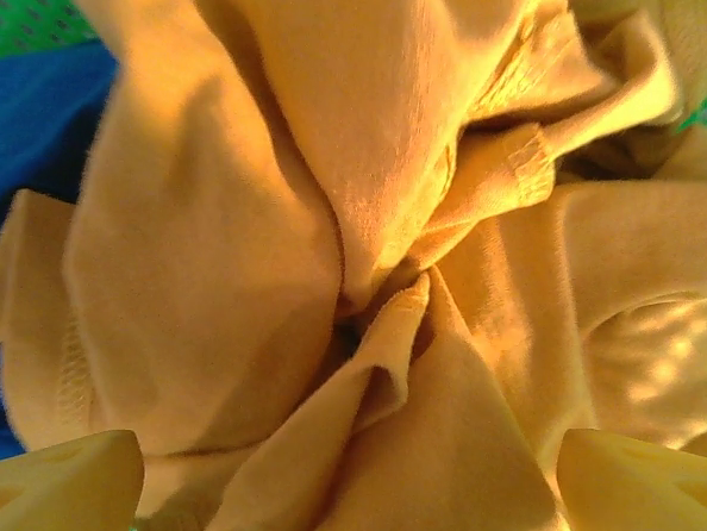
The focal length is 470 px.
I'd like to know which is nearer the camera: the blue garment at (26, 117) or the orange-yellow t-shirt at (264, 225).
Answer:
the orange-yellow t-shirt
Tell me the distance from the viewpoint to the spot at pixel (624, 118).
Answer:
approx. 10.4 centimeters
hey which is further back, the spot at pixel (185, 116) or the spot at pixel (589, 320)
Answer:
the spot at pixel (589, 320)
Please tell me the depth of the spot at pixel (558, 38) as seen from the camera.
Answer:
approx. 9.7 centimeters
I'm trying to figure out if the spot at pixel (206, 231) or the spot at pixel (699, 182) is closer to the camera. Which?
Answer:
the spot at pixel (206, 231)
